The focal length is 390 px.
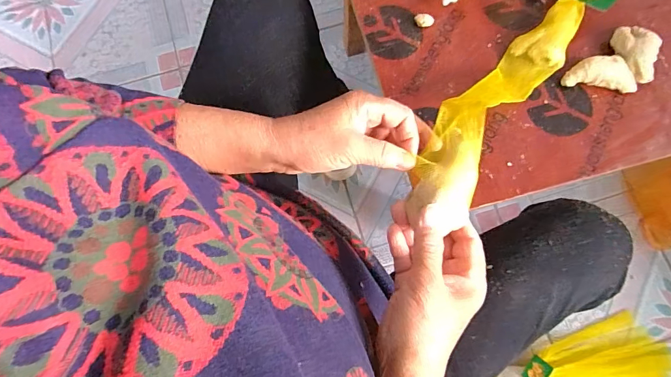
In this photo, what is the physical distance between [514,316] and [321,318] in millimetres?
250

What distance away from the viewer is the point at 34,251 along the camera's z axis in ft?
0.515

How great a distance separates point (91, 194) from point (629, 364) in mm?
983

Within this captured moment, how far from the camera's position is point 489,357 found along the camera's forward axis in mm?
385

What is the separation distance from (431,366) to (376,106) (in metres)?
0.196

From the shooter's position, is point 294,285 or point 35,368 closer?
point 35,368

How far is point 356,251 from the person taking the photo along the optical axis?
0.395 metres

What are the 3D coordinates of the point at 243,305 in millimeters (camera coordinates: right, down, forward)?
(-40, 51, 171)

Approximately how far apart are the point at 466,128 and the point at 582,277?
0.199 meters

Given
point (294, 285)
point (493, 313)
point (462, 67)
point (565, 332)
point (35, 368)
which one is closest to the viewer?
point (35, 368)

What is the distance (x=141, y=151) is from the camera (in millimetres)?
204

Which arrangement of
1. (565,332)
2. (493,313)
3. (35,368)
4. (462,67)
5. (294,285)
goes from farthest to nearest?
(565,332), (462,67), (493,313), (294,285), (35,368)

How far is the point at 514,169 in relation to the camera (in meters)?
0.411

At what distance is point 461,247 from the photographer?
31.5cm

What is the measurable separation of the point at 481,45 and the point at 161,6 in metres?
0.888

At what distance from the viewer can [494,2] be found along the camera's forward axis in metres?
0.466

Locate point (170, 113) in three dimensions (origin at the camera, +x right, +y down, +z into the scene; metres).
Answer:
(-0.134, -0.061, 0.320)

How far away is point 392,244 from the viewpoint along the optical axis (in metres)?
0.324

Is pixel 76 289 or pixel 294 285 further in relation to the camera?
pixel 294 285

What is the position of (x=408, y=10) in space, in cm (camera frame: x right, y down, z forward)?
(8.6, -20.8, 45.8)

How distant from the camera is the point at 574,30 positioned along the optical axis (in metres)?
0.425

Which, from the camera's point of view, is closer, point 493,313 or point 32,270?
point 32,270

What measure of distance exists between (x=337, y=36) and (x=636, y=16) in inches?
26.56
